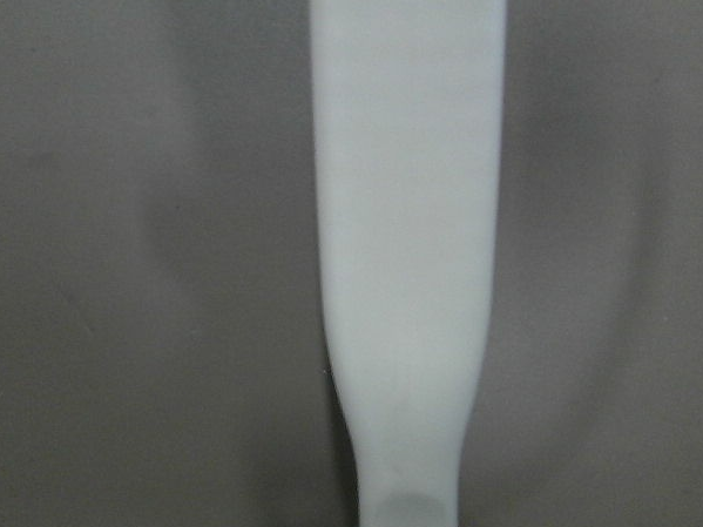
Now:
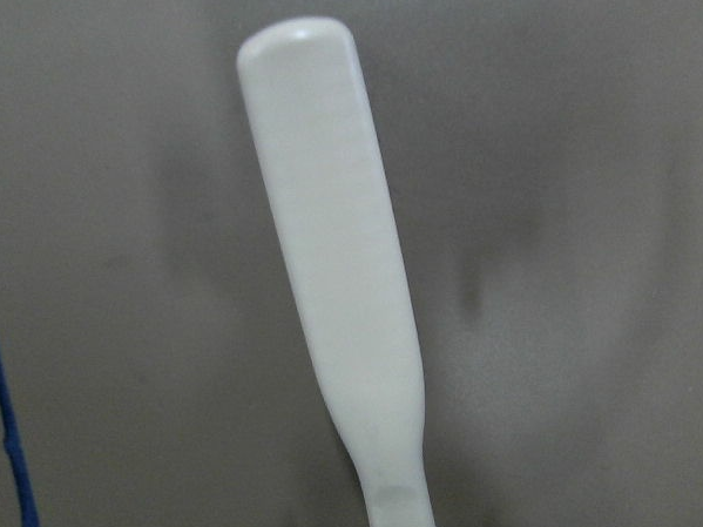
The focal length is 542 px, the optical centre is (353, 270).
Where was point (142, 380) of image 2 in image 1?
[73, 298]
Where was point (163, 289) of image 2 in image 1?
[99, 192]
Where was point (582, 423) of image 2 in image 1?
[556, 353]
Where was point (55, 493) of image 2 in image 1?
out of view
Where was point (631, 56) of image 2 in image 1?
out of view
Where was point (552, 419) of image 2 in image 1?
[524, 349]
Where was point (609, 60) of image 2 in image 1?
out of view
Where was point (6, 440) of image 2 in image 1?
out of view
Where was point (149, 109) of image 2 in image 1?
out of view
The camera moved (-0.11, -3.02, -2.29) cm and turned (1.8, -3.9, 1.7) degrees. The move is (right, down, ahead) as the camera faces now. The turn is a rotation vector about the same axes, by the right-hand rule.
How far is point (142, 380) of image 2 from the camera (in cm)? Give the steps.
Same point in image 1: (73, 298)
Lens distortion: small
With the camera's turn undone = (73, 298) rotated by (-1.8, 3.9, -1.7) degrees = (119, 321)
Parallax in y = 321 - 380 = -59 px
Pixels from centre = 321 - 270 = 51 px
Depth = (focal length · move down - pixels from centre · move ahead) / parallax = (542 · (-3.02) - 51 · (-2.29)) / (-59) = (-1636.84 - (-116.79)) / (-59) = -1520.05 / (-59) = 25.8 cm
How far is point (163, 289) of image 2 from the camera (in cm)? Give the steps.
Same point in image 1: (99, 192)
Lens distortion: small
With the camera's turn undone = (99, 192) rotated by (-1.8, 3.9, -1.7) degrees = (142, 218)
Parallax in y = 218 - 289 = -71 px
Pixels from centre = 218 - 270 = -52 px
Depth = (focal length · move down - pixels from centre · move ahead) / parallax = (542 · (-3.02) - (-52) · (-2.29)) / (-71) = (-1636.84 - 119.08) / (-71) = -1755.92 / (-71) = 24.7 cm
